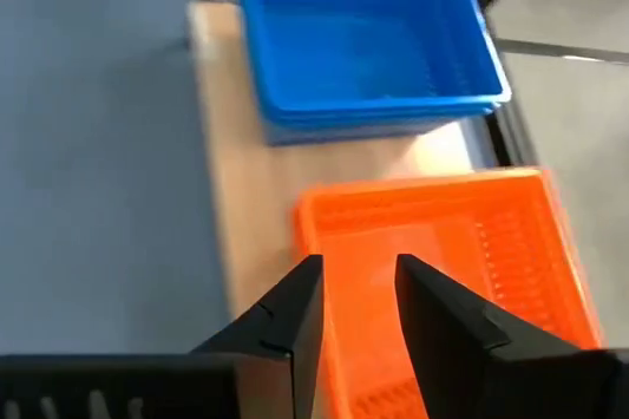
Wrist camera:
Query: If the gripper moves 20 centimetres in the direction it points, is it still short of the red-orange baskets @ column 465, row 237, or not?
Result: No.
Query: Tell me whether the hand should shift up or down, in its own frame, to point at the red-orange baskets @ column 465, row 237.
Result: Down.
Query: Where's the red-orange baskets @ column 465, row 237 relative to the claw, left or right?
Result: Right.
